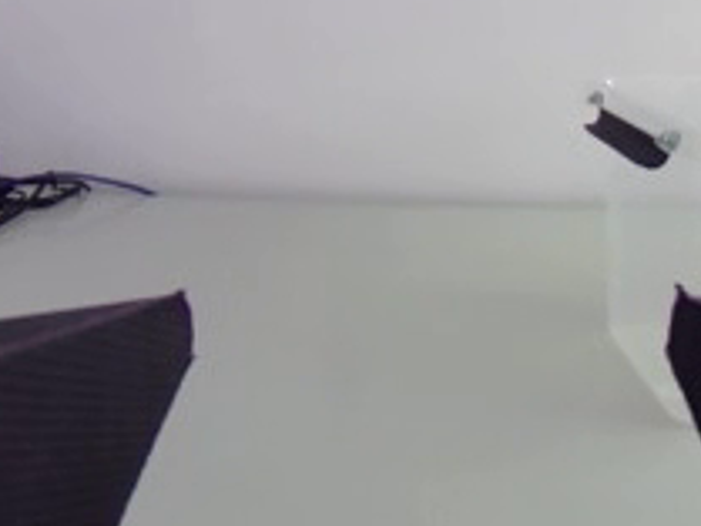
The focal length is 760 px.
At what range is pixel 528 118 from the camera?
768mm

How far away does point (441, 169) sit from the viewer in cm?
80.0

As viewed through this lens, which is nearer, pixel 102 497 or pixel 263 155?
pixel 102 497

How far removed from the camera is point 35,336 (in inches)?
2.93

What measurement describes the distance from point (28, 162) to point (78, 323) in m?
0.866

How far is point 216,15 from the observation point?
76.8 centimetres

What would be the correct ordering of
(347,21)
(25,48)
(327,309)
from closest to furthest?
(327,309), (347,21), (25,48)

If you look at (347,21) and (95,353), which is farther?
(347,21)

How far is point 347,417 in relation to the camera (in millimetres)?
440

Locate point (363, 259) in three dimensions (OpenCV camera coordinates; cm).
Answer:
(1.2, -0.3, 66.8)

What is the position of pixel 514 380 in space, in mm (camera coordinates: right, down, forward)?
(102, 76, 470)

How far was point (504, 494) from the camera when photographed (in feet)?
1.211

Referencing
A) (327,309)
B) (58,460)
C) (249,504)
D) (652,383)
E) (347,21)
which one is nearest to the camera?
(58,460)

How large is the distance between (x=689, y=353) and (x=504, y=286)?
0.515 metres

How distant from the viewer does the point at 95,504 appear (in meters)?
0.083

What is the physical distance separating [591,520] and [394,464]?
0.108 metres

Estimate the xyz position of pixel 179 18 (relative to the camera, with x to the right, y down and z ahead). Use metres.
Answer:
(-0.188, -0.257, 0.774)

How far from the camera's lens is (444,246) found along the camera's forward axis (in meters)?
0.691

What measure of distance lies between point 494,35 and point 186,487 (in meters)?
0.554

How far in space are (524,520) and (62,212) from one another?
1.982 feet

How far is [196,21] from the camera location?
77.3 cm

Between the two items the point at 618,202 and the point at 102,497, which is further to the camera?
the point at 618,202

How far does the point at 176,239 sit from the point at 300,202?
0.161 m
